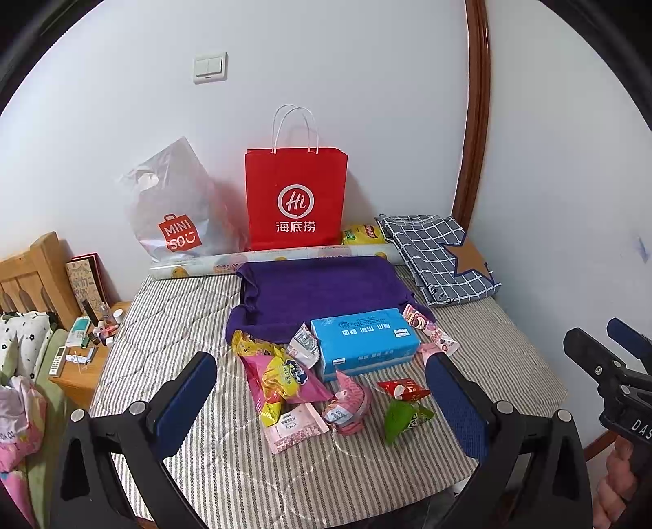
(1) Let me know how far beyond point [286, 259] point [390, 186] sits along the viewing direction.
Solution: 14 centimetres.
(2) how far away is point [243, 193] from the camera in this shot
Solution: I'd estimate 63 centimetres.
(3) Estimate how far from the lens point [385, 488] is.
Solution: It's about 22 centimetres away.
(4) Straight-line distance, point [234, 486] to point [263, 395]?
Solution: My estimate is 13 centimetres.
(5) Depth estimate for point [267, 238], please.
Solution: Somewhere near 60 centimetres.
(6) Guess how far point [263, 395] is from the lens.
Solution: It's about 29 centimetres away.
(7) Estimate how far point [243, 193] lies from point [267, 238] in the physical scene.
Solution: Around 16 centimetres.
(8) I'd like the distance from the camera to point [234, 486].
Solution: Around 21 centimetres.
